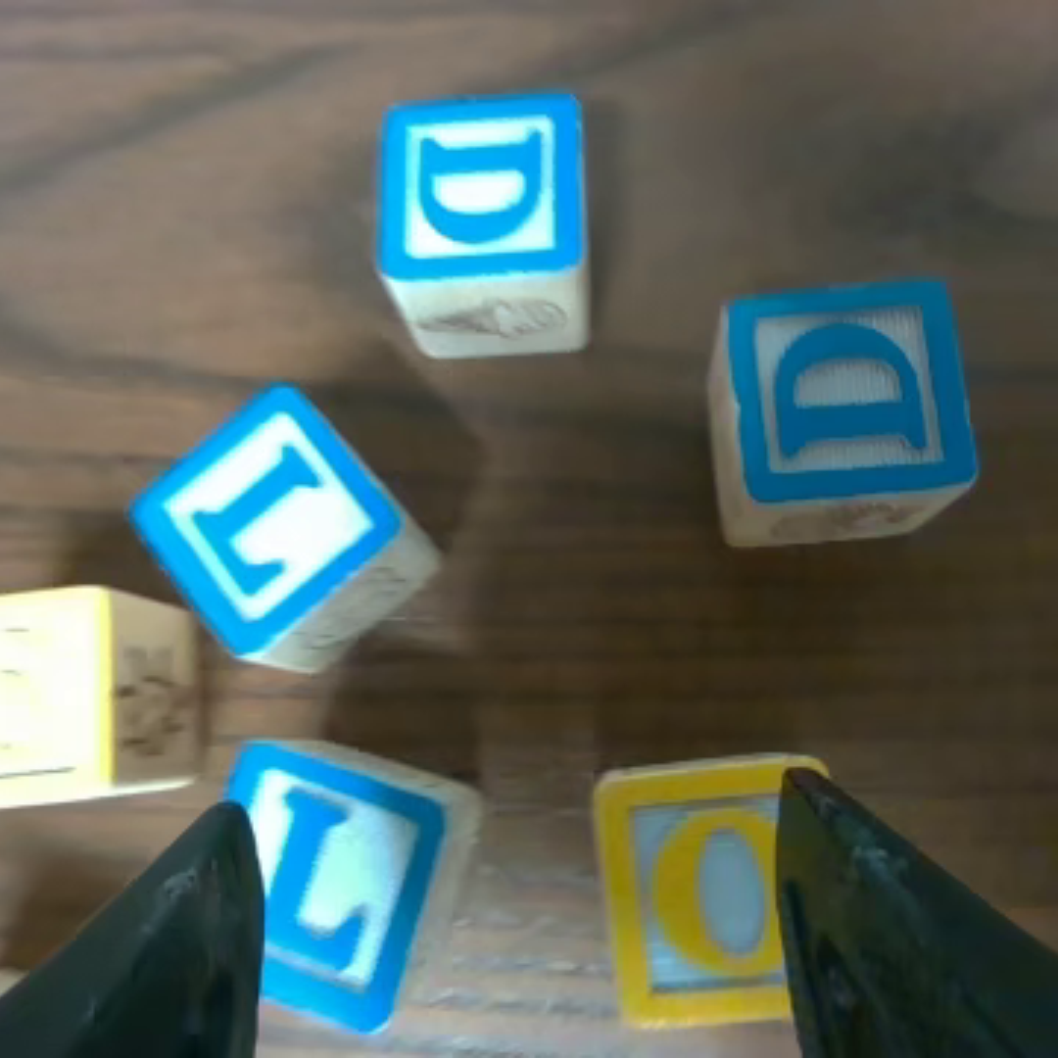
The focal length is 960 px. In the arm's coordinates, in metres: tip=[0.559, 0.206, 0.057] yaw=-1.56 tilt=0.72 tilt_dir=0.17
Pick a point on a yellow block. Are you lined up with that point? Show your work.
Yellow block: pixel (671, 809)
Where the gripper would land if lowered straight down: (539, 849)
Offset right in the picture ≈ 0.019 m
Offset up in the picture ≈ 0.007 m
Picture right, in the arm's axes = (cos(yaw), sin(yaw)) = (cos(-1.56), sin(-1.56)) = (0.011, -1.000)
Picture up, in the arm's axes = (-sin(yaw), cos(yaw)) = (1.000, 0.011)
Move = offset right × picture right + offset up × picture up = 0.019 × (0.011, -1.000) + 0.007 × (1.000, 0.011) = (0.007, -0.019) m
Target = tip + move = (0.559, 0.206) + (0.007, -0.019) = (0.566, 0.187) m
Length of the move = √(0.007² + (-0.019)²) = 0.02025 m
Lined up (within 0.02 m)? 0.02025 ≥ 0.02, so no
